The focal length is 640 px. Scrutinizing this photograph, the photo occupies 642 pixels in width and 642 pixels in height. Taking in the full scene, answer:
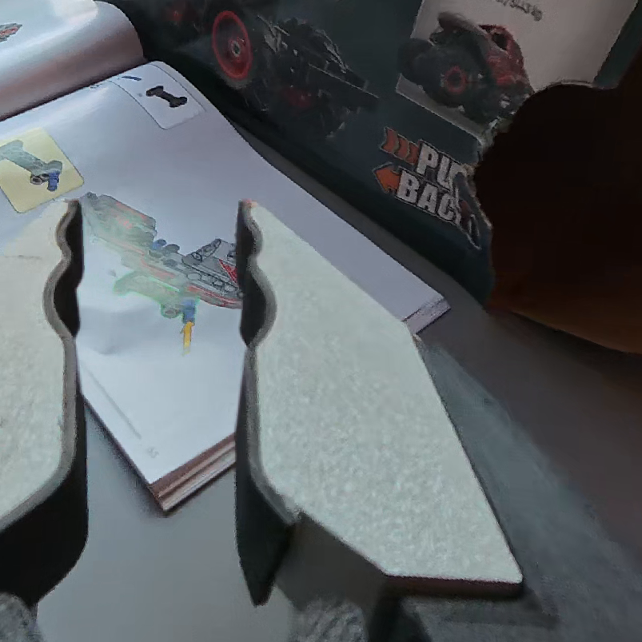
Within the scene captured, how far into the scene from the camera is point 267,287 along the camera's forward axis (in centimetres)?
10.6

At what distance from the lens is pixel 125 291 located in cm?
22.5

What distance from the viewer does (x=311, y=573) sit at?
2.88 inches

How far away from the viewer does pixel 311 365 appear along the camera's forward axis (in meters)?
0.093

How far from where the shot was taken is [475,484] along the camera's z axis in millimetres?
81

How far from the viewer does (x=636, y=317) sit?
0.245 metres

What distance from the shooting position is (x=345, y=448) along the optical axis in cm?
8.2

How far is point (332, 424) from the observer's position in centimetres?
8.4

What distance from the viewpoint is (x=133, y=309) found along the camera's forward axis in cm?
22.1
